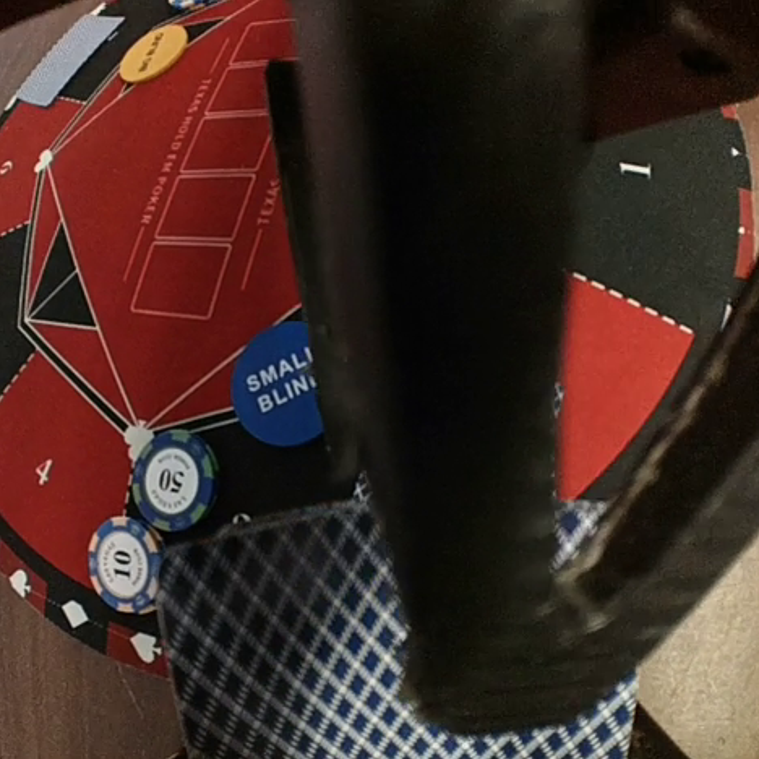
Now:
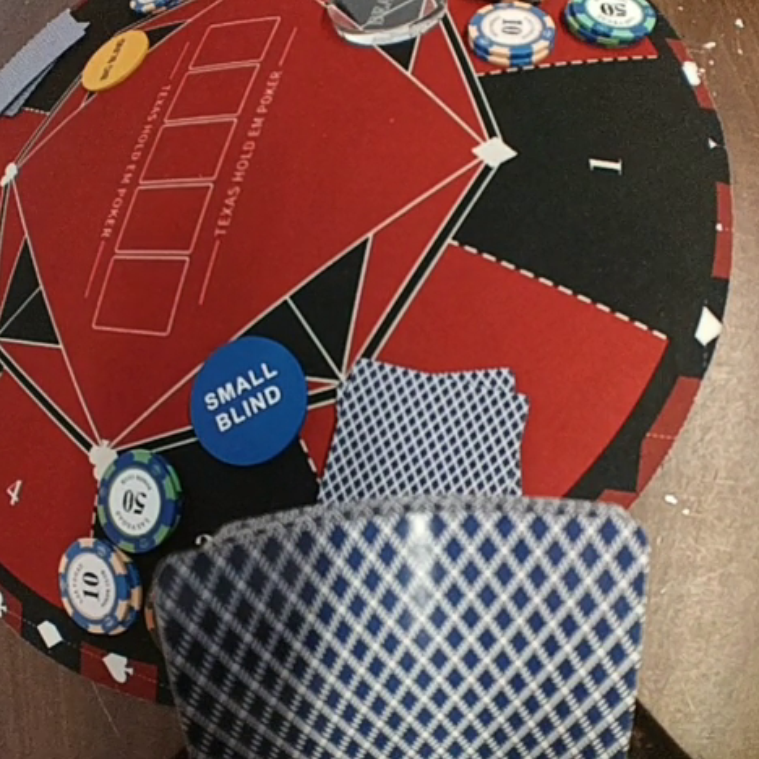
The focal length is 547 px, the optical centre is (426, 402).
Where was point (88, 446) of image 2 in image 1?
[123, 426]
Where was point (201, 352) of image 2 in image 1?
[243, 336]
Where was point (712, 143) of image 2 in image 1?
[735, 151]
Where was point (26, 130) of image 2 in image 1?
[62, 118]
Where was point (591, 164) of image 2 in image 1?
[621, 168]
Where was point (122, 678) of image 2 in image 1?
[149, 658]
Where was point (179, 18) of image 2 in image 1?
[218, 15]
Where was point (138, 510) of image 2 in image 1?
[175, 488]
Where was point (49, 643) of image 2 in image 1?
[74, 623]
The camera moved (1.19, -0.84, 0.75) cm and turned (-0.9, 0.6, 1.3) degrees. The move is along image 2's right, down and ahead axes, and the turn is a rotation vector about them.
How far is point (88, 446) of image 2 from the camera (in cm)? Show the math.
Match in image 1: (123, 426)
Lens distortion: too large to triangulate
Depth by eye ≈ 20.4 cm
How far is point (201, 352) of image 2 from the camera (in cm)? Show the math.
Match in image 1: (243, 336)
Lens distortion: too large to triangulate
Depth by eye ≈ 20.4 cm
